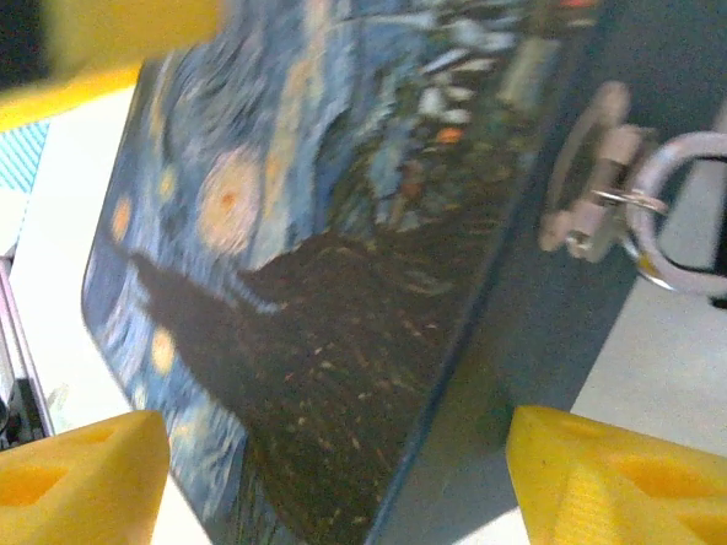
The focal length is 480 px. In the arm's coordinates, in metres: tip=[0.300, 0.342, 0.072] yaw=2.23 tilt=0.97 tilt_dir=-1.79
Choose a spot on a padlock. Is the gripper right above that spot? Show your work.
Padlock: at (693, 214)
Going straight down, the gripper lands at: (336, 433)
Error right in the image ≈ 0.056 m
Error up in the image ≈ 0.045 m
Image right, in the arm's axes = (cos(yaw), sin(yaw)) = (cos(2.23), sin(2.23)) = (-0.612, 0.790)
Image up, in the arm's axes = (-sin(yaw), cos(yaw)) = (-0.790, -0.612)
Move = error right × image right + error up × image up = 0.056 × (-0.612, 0.790) + 0.045 × (-0.790, -0.612) = (-0.070, 0.017) m
Goal = tip + move = (0.300, 0.342) + (-0.070, 0.017) = (0.230, 0.359) m
Distance to move = √((-0.070)² + 0.017²) = 0.072 m
Lined up (within 0.02 m)? 0.072 ≥ 0.02, so no
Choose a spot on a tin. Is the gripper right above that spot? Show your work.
Tin: at (310, 201)
Going straight down, the gripper lands at: (336, 433)
Error right in the image ≈ 0.010 m, ignoring height (the point only appears left of the landing spot because of the viewpoint)
Error up in the image ≈ 0.040 m
Image right, in the arm's axes = (cos(yaw), sin(yaw)) = (cos(2.23), sin(2.23)) = (-0.612, 0.790)
Image up, in the arm's axes = (-sin(yaw), cos(yaw)) = (-0.790, -0.612)
Move = error right × image right + error up × image up = 0.010 × (-0.612, 0.790) + 0.040 × (-0.790, -0.612) = (-0.038, -0.017) m
Goal = tip + move = (0.300, 0.342) + (-0.038, -0.017) = (0.262, 0.325) m
Distance to move = √((-0.038)² + (-0.017)²) = 0.042 m
Lined up (within 0.02 m)? 0.042 ≥ 0.02, so no
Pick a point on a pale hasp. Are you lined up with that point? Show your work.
Pale hasp: at (586, 189)
Going straight down, the gripper lands at: (336, 433)
Error right in the image ≈ 0.049 m
Error up in the image ≈ 0.038 m
Image right, in the arm's axes = (cos(yaw), sin(yaw)) = (cos(2.23), sin(2.23)) = (-0.612, 0.790)
Image up, in the arm's axes = (-sin(yaw), cos(yaw)) = (-0.790, -0.612)
Move = error right × image right + error up × image up = 0.049 × (-0.612, 0.790) + 0.038 × (-0.790, -0.612) = (-0.060, 0.015) m
Goal = tip + move = (0.300, 0.342) + (-0.060, 0.015) = (0.240, 0.357) m
Distance to move = √((-0.060)² + 0.015²) = 0.062 m
Lined up (within 0.02 m)? 0.062 ≥ 0.02, so no
